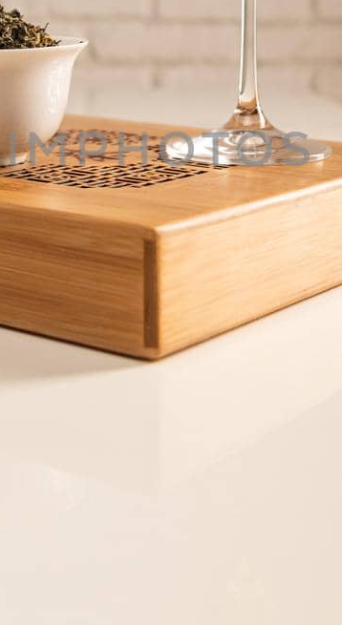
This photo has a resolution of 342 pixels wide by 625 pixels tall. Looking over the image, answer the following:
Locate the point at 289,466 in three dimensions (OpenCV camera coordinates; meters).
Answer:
(0.04, 0.05, 0.46)

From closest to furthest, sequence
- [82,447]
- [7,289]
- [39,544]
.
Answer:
[39,544] < [82,447] < [7,289]

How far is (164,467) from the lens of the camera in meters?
0.46

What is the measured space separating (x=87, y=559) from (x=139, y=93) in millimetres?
1560

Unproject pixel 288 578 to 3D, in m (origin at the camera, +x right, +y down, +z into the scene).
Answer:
(0.03, 0.08, 0.38)

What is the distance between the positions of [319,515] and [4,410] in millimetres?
146

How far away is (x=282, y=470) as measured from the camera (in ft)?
1.51

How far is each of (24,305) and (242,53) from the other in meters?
0.27

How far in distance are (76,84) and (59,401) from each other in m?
1.71

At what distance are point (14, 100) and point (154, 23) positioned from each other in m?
1.66

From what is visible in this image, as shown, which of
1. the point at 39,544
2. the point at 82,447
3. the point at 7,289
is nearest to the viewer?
the point at 39,544

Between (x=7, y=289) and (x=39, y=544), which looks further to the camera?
(x=7, y=289)

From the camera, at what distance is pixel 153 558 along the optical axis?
0.39 metres

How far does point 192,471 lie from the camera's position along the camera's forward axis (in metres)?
0.46

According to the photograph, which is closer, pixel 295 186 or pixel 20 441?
pixel 20 441

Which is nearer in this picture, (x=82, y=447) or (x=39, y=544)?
(x=39, y=544)

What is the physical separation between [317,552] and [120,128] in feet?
1.85

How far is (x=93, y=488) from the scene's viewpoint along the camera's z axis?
1.44ft

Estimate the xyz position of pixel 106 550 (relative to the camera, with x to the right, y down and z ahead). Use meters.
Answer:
(-0.02, 0.07, 0.40)

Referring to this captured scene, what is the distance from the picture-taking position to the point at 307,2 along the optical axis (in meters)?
2.35

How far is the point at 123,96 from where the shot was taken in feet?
6.06

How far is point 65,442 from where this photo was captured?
480 millimetres

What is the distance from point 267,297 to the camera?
25.9 inches
